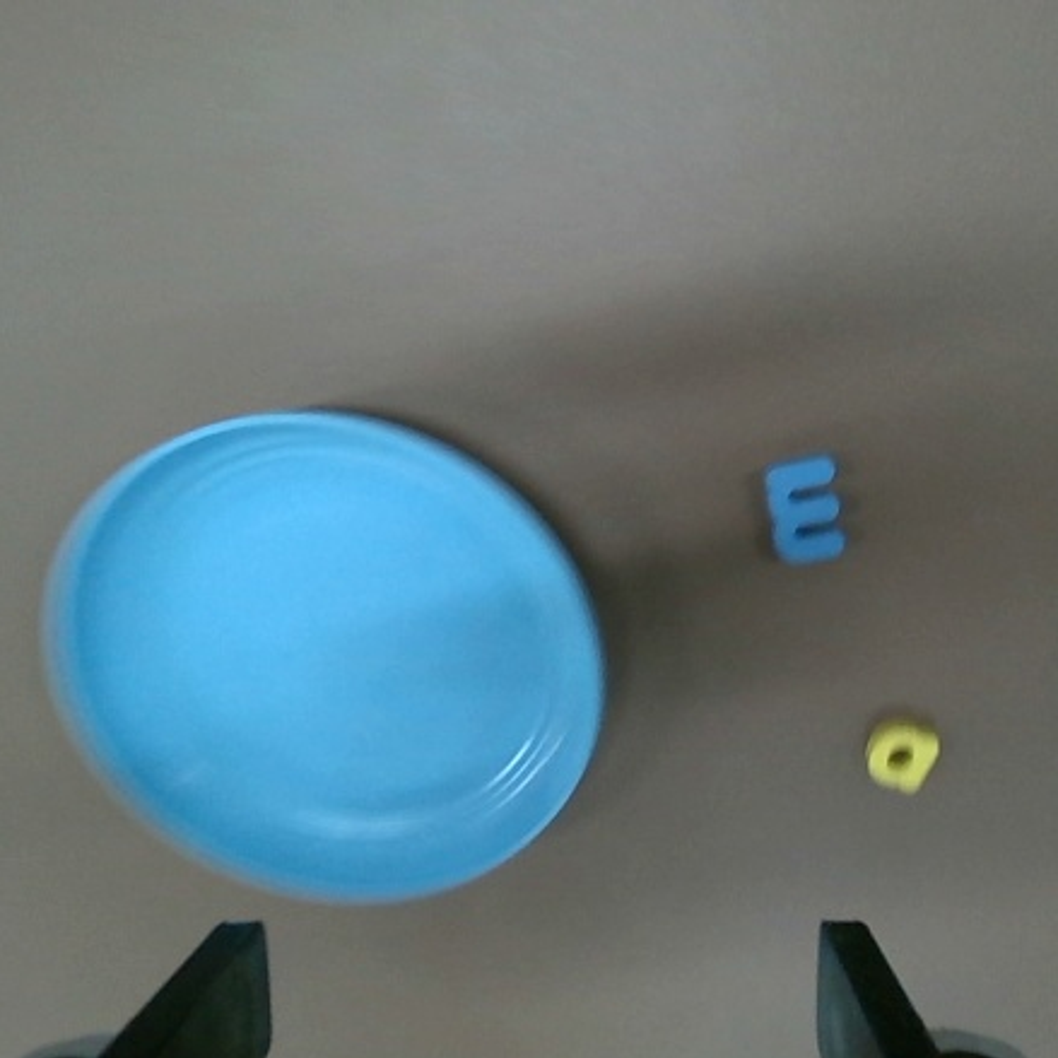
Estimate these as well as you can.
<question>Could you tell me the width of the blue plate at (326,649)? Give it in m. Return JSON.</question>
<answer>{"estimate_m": 0.199}</answer>
